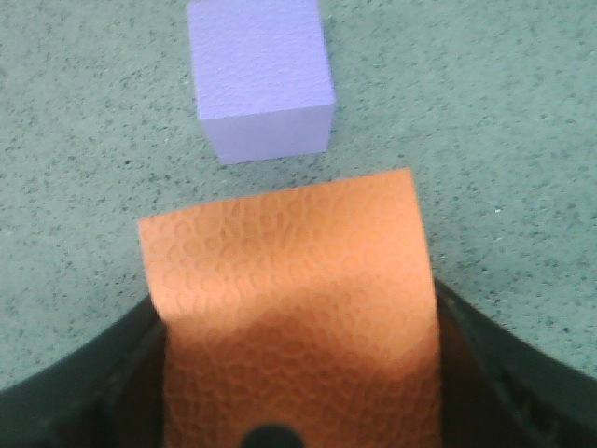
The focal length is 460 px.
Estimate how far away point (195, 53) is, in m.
0.206
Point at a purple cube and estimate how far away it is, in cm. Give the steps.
Position in the image: (264, 88)
Opposite edges: (195, 84), (329, 69)
Apparent size = √((329 − 195)² + (84 − 69)²) = 135 px
Physical size ≈ 5.9 cm
Distance from the camera = focal length × physical size ÷ apparent size = 460 × 5.9 ÷ 135 = 20.1 cm
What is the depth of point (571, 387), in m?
0.069
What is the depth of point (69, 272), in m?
0.240
